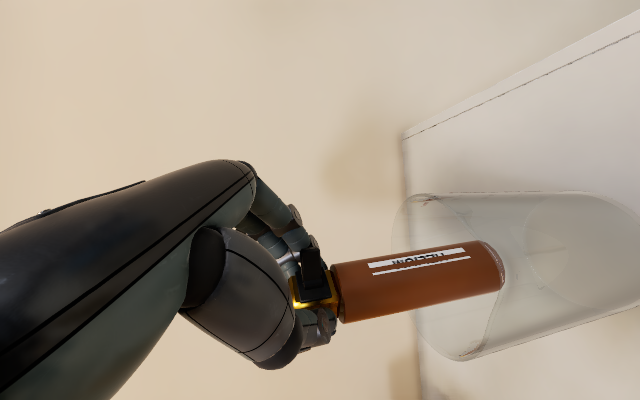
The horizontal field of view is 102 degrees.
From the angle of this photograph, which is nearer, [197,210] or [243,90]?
[197,210]

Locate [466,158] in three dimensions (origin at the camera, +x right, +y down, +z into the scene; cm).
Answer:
(19.5, -5.5, 34.4)

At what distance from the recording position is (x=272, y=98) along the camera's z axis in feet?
1.536

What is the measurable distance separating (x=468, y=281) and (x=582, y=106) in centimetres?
17.4

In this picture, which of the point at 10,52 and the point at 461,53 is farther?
the point at 461,53

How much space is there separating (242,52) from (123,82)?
0.660ft

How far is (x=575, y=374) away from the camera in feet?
0.772

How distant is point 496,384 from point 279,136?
48.0 cm

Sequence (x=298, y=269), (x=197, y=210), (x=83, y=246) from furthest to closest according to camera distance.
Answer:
(x=298, y=269) → (x=197, y=210) → (x=83, y=246)

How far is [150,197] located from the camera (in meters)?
0.077

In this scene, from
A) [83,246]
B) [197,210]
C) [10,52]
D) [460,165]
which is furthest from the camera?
[10,52]

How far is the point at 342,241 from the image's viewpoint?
49.2cm

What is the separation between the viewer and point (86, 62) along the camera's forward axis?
417mm

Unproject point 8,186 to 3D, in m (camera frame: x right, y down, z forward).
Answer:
(-0.482, -0.021, 0.400)

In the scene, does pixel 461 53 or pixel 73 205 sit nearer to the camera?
pixel 73 205

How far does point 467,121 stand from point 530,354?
0.906 feet

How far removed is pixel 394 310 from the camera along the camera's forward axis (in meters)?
0.188

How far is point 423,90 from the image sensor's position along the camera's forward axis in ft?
1.704

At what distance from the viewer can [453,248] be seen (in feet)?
0.682

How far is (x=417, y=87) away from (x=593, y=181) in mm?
373

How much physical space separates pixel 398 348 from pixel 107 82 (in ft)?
2.312

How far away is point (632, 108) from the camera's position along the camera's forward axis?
183 millimetres

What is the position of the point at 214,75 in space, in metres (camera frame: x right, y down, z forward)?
(-0.184, -0.217, 0.451)
